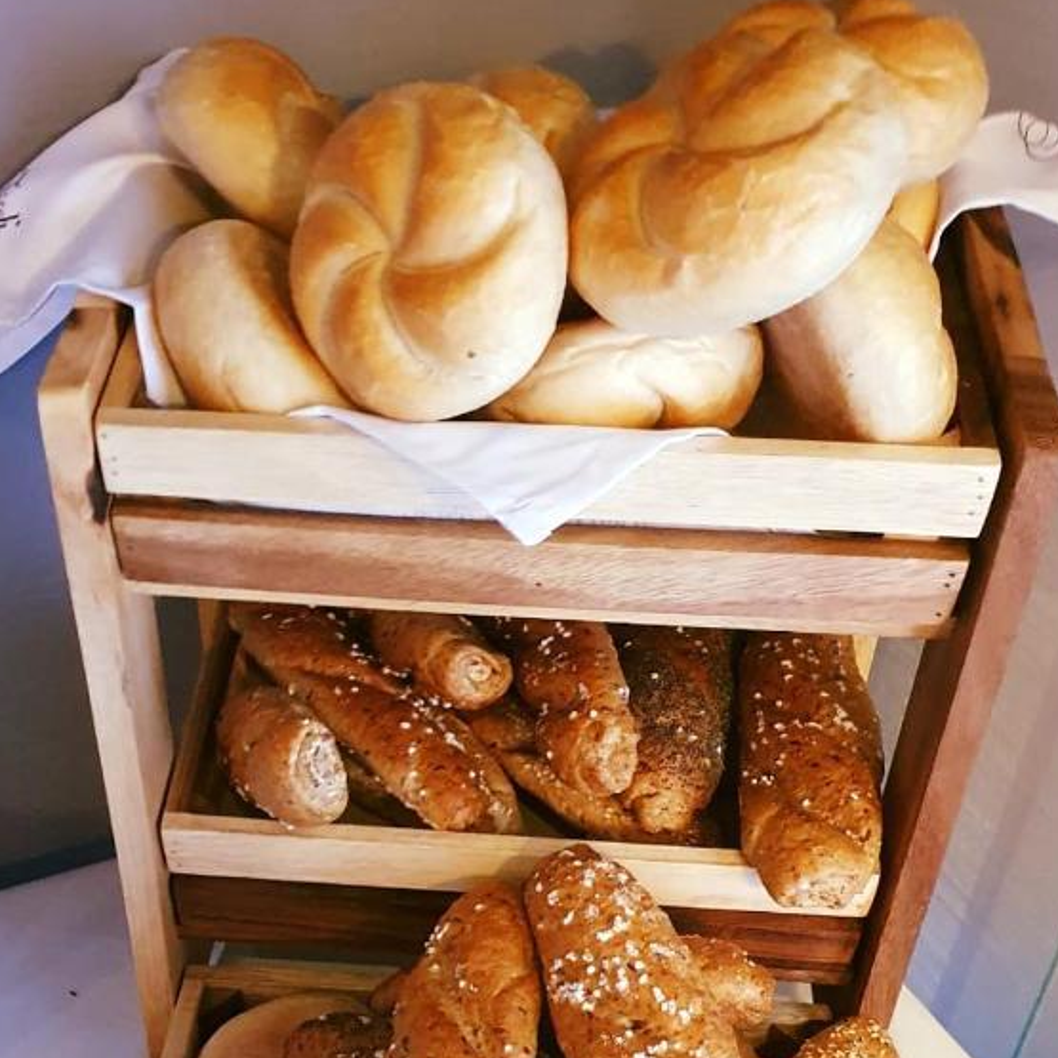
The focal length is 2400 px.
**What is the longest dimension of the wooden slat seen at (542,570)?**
I'd put the wooden slat seen at (542,570) at 31.0 cm.

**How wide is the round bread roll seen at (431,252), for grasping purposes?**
Looks like 9.3 cm.

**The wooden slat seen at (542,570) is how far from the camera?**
Somewhere near 88.0 cm.

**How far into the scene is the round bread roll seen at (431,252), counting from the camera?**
About 82.0 cm.

